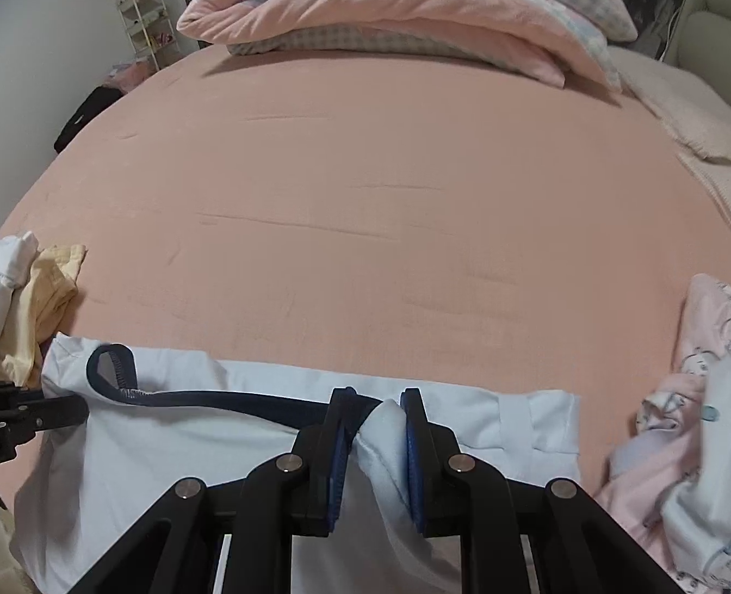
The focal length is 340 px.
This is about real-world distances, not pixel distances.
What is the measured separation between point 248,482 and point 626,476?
0.569ft

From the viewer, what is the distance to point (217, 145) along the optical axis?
1.214 ft

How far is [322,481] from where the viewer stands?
0.07m

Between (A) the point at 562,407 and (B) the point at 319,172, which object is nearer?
(A) the point at 562,407

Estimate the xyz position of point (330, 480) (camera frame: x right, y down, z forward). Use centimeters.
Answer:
(-0.9, 4.4, 7.1)

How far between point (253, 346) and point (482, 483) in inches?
6.63

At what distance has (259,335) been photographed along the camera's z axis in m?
0.21

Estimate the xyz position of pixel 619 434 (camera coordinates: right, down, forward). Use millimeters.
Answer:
(148, 79, 142)

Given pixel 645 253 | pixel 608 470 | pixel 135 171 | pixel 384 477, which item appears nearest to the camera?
pixel 384 477

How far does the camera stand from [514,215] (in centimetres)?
24.5

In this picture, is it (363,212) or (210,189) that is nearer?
(363,212)

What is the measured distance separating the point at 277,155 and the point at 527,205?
0.25m

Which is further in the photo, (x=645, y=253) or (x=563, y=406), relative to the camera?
(x=645, y=253)

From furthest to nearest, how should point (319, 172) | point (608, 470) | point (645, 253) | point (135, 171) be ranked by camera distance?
point (135, 171) → point (319, 172) → point (645, 253) → point (608, 470)

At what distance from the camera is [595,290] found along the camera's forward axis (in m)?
0.20

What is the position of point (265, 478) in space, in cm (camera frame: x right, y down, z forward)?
(-2.4, 4.3, 6.9)

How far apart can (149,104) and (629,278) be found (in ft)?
3.15

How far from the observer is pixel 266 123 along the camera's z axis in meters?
0.39

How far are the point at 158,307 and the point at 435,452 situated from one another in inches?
9.42

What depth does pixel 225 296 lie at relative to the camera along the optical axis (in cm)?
22.7

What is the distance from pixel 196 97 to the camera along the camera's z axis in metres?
0.53

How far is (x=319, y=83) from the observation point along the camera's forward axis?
455 mm

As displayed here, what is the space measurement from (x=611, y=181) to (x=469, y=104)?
0.20 m
